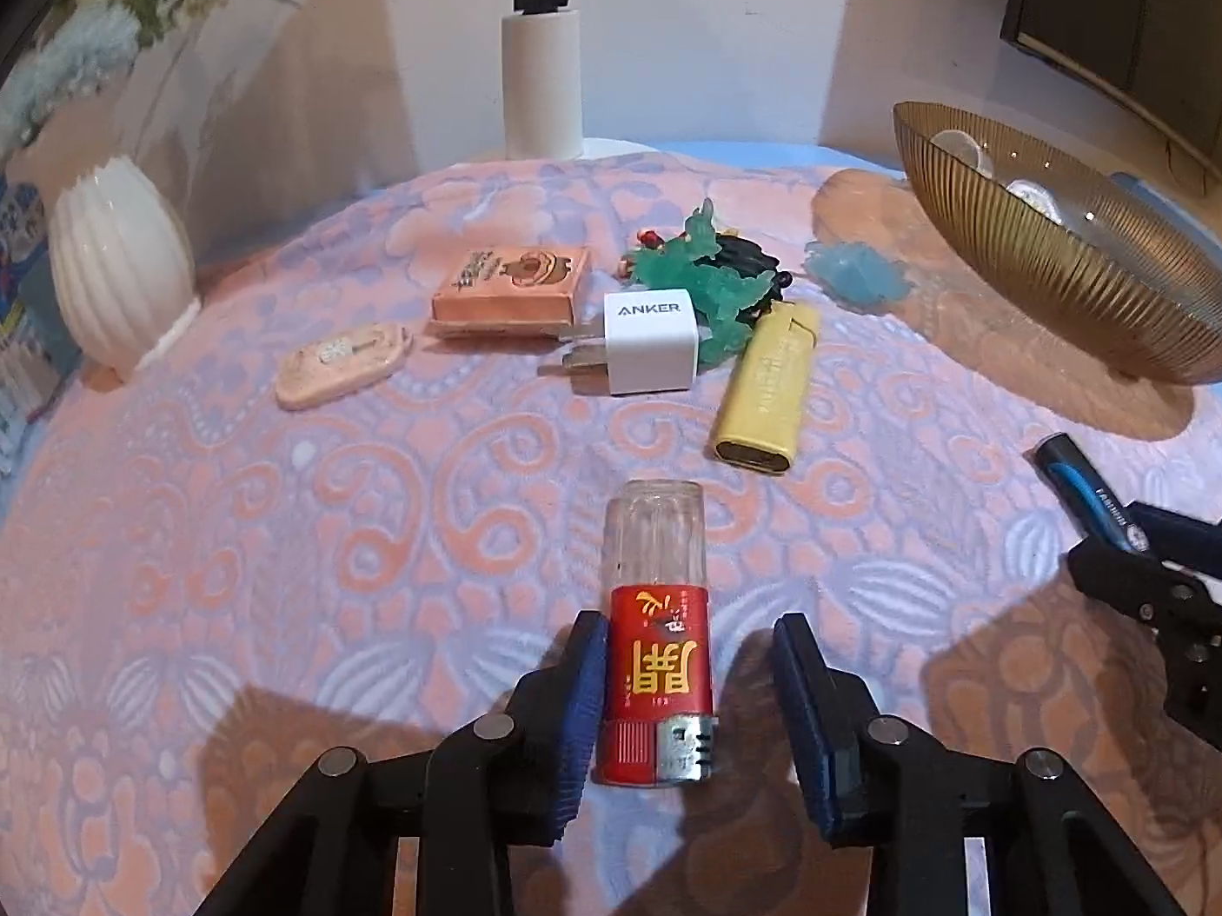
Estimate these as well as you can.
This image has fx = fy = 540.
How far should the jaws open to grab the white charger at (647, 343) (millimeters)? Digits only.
33
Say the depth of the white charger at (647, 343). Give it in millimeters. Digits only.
155
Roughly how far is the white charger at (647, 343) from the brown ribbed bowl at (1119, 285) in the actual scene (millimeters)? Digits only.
179
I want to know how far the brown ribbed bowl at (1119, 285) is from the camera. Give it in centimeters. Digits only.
14.1
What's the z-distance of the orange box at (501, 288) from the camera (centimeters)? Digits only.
17.4
